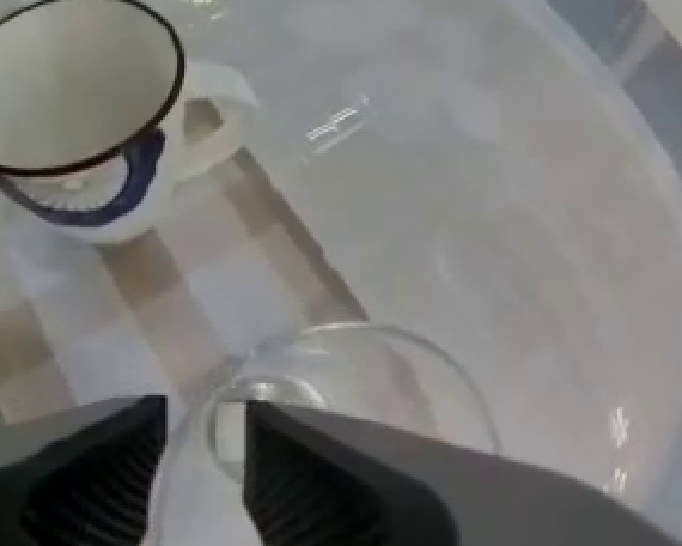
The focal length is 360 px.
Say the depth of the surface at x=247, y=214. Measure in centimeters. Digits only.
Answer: 18.0
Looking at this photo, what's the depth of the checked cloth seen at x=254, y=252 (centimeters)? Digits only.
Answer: 17.7
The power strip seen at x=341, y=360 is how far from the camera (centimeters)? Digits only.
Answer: Not in the image
